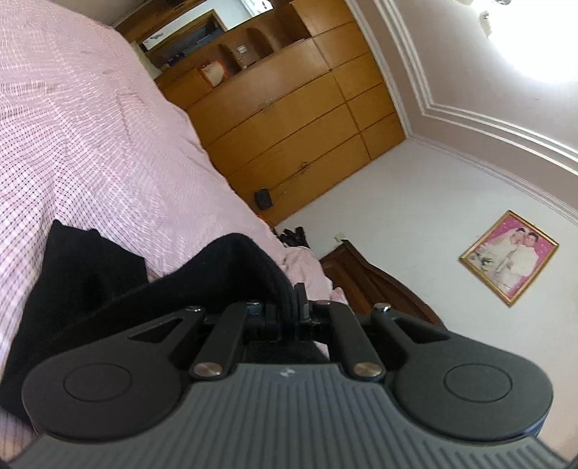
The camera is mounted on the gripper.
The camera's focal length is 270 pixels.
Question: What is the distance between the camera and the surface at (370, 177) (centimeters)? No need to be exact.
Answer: The surface at (370, 177) sits about 373cm away.

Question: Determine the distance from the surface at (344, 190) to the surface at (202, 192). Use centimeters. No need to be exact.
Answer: Straight line: 313cm.

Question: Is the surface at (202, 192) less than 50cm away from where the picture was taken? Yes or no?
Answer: No

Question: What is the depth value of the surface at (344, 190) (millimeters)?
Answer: About 3832mm from the camera.

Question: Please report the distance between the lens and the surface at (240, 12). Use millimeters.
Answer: 3380mm.

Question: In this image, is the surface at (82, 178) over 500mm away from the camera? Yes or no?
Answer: No

